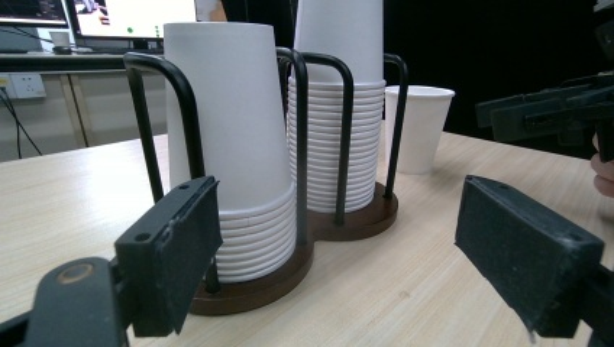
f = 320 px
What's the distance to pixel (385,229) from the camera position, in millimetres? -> 247
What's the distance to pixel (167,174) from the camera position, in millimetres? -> 348
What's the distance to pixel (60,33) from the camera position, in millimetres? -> 1400
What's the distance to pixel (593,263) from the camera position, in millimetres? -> 58
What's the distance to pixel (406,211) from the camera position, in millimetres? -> 276
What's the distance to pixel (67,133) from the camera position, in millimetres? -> 1317
